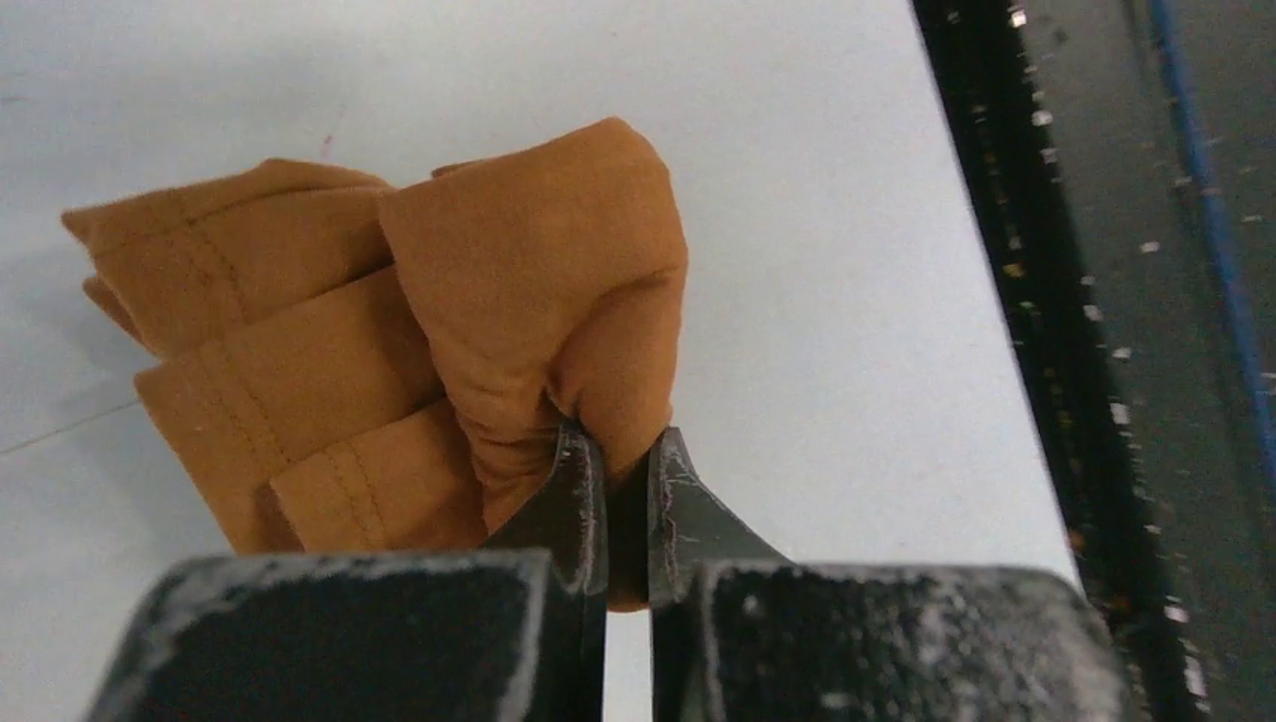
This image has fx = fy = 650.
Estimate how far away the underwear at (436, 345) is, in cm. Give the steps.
Real size ~ 9.6 cm
Endpoints: (136, 382), (681, 316)
Apparent size = sqrt((681 - 136)**2 + (382 - 316)**2) = 549 px
Distance from the camera = focal length * real size / apparent size = 650 * 9.6 / 549 = 11.4 cm
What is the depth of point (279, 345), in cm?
11.3
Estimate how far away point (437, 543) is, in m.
0.121
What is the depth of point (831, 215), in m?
0.189
